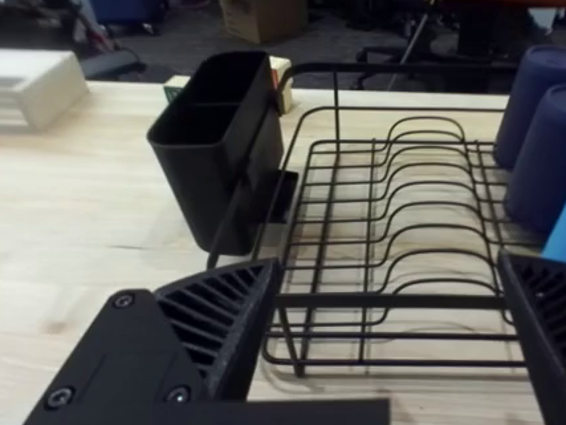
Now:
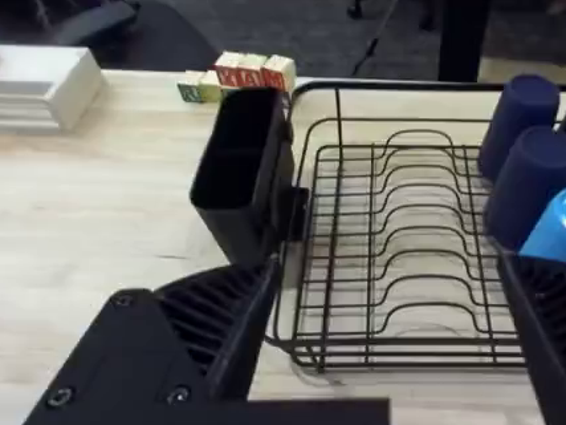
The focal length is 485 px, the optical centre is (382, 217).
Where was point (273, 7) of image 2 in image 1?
hidden
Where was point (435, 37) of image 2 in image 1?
hidden
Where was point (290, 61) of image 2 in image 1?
[287, 62]
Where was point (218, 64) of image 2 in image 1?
hidden
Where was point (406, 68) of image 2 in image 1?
hidden
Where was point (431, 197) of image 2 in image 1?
[442, 193]
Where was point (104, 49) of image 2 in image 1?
hidden
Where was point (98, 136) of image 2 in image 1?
[69, 134]
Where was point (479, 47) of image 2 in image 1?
hidden
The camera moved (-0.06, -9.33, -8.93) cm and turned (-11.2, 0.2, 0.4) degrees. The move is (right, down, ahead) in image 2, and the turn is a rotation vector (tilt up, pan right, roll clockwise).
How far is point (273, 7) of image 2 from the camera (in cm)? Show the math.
Match in image 1: hidden, so can't triangulate
Estimated depth ≈ 256.2 cm
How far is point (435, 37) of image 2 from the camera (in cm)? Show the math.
Match in image 1: hidden, so can't triangulate
Estimated depth ≈ 240.2 cm
